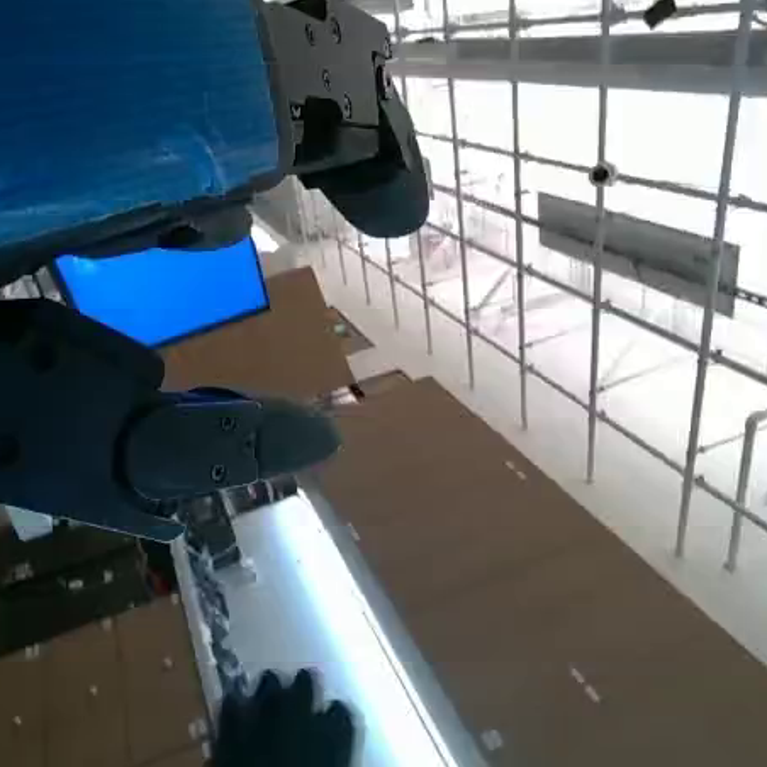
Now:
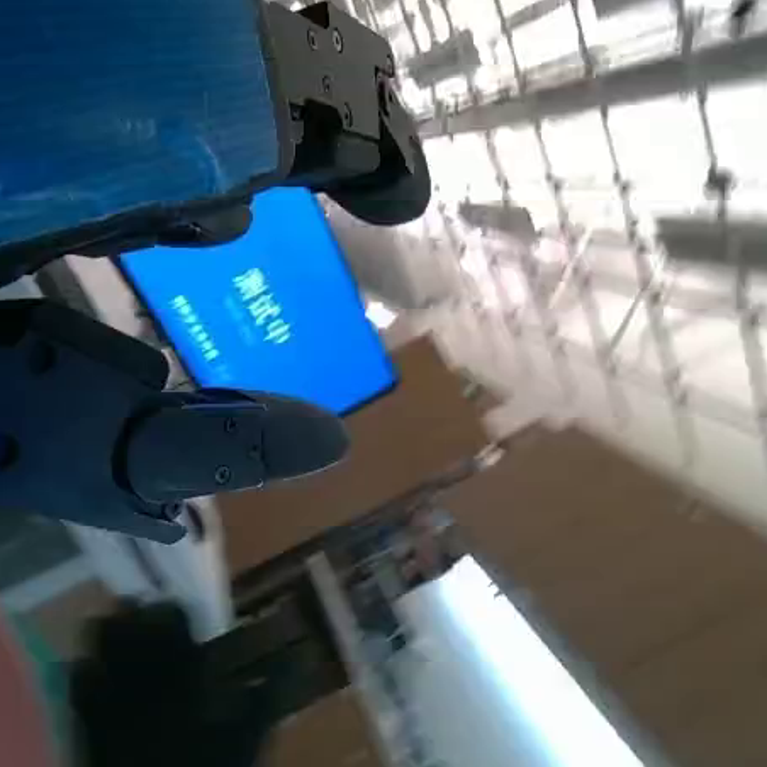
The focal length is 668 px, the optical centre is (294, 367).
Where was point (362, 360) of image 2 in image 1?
[238, 281]
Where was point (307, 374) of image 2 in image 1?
[180, 281]
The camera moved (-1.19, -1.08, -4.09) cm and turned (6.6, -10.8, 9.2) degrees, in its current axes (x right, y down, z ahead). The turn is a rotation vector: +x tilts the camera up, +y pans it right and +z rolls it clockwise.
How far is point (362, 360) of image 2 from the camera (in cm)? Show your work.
In image 1: (238, 281)
Lens distortion: small
With the camera's turn undone = (238, 281) rotated by (-6.6, 10.8, -9.2) degrees = (357, 358)
Parallax in x = 357 − 362 = -5 px, too small to triangulate
Depth by eye ≈ 120.2 cm
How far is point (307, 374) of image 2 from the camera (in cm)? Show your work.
In image 1: (180, 281)
Lens distortion: small
With the camera's turn undone = (180, 281) rotated by (-6.6, 10.8, -9.2) degrees = (301, 368)
Parallax in x = 301 − 307 = -6 px, too small to triangulate
Depth by eye ≈ 118.3 cm
